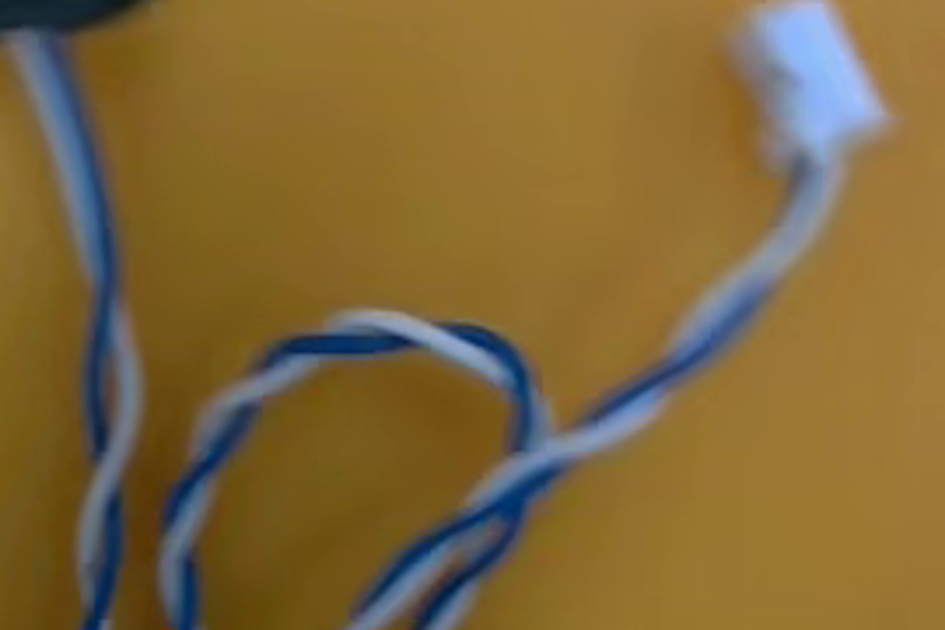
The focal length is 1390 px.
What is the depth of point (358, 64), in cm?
8.6
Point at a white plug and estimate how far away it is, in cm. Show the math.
Location: (810, 85)
Endpoints: (764, 3), (840, 157)
Size in pixels = √((840 − 764)² + (157 − 3)²) = 172 px
Real size ≈ 1.1 cm
Distance from the camera = focal length × real size ÷ size in pixels = 1390 × 1.1 ÷ 172 = 8.9 cm
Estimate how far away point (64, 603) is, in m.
0.097
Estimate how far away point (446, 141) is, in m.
0.088
